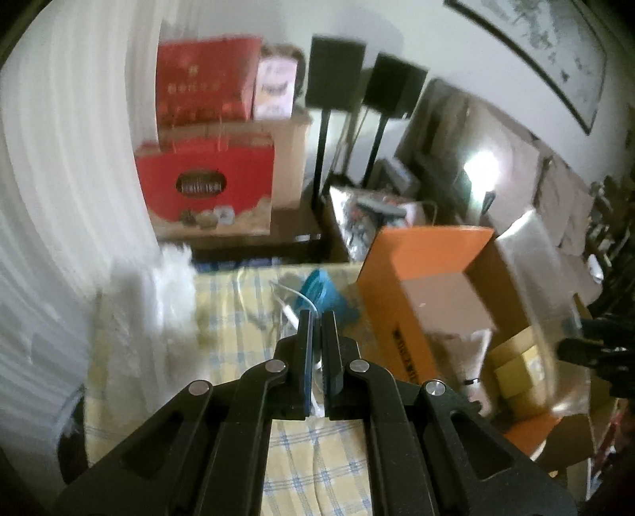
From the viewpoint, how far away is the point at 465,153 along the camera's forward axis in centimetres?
72.3

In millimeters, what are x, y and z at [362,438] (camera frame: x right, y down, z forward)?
(46, 179, 190)

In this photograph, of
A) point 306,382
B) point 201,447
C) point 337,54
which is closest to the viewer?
point 201,447

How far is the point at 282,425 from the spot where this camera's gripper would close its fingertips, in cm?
14.3

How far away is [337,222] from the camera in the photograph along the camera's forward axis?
2.003 feet

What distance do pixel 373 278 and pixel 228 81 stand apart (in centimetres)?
47.6

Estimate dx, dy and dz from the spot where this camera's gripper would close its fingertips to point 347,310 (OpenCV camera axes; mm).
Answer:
(38, 27, 149)

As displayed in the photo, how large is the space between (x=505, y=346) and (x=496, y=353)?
0.02m

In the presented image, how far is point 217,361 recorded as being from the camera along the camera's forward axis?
8.84 inches

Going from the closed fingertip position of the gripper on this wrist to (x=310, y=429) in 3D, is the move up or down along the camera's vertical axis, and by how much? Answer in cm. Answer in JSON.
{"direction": "down", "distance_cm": 13.0}

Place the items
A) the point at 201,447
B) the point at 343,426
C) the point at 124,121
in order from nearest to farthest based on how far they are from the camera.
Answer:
the point at 201,447
the point at 343,426
the point at 124,121

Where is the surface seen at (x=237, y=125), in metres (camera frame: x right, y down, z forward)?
(-0.173, -0.292, 0.473)

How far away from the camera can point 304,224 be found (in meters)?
0.67

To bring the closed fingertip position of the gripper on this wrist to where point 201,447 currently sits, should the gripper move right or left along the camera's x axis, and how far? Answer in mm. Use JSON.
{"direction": "left", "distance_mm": 29}

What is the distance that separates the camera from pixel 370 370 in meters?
0.08

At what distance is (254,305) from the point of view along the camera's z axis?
0.28 meters

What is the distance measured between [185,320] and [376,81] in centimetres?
83.8

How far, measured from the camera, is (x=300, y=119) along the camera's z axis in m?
0.54

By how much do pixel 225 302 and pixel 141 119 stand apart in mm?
459

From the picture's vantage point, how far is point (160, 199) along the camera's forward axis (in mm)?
463

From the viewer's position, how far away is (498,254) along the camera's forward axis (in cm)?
32.3

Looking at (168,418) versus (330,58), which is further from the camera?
(330,58)

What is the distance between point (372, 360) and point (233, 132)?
1.679 ft

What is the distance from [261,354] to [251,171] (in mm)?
377

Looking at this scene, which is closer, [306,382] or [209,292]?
[306,382]

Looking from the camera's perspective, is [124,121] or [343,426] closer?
[343,426]

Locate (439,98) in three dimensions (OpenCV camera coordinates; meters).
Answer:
(0.508, -0.650, 0.761)
